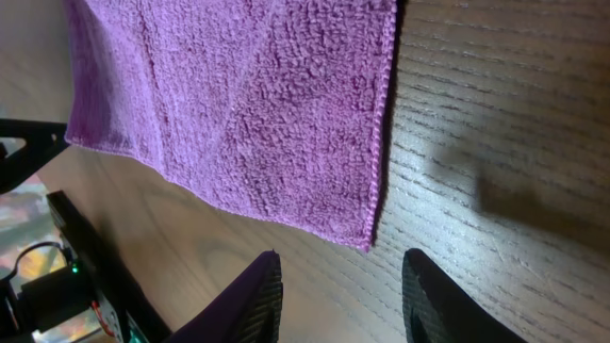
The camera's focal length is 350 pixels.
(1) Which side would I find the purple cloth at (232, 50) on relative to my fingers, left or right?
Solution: left
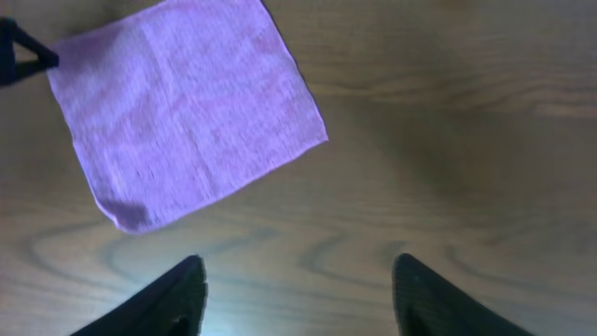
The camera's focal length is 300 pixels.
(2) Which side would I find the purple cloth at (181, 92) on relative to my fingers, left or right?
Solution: left
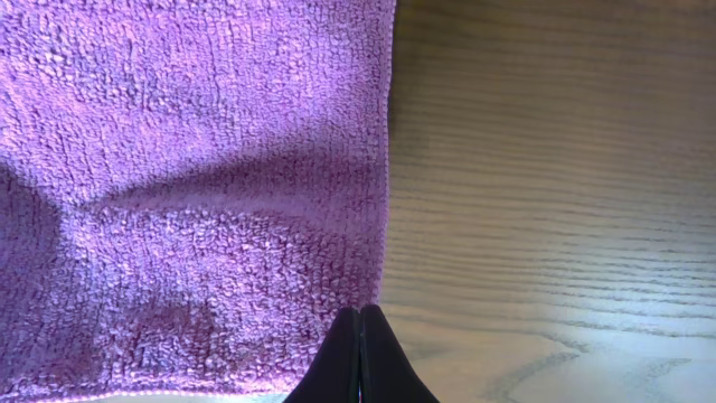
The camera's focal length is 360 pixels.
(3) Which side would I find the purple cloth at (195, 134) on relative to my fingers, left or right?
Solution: left
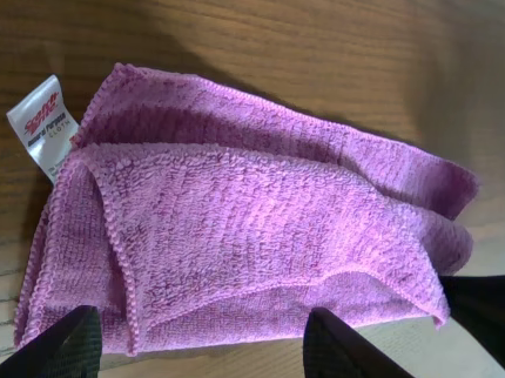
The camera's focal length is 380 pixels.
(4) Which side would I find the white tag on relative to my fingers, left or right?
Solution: left
